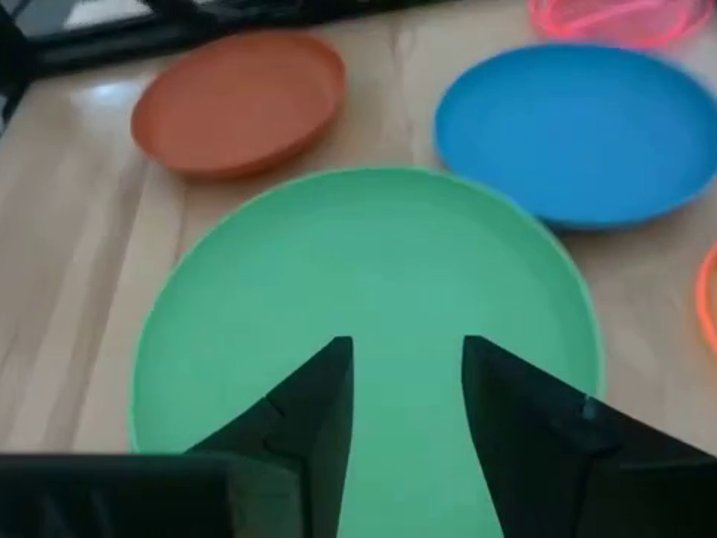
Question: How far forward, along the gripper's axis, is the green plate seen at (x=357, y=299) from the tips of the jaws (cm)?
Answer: That'd be 18.2 centimeters.

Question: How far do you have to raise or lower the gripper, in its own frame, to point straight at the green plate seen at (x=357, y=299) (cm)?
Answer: It's 6.7 centimeters down in the gripper's frame.

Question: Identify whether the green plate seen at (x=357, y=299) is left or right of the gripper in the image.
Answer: I'd say left.

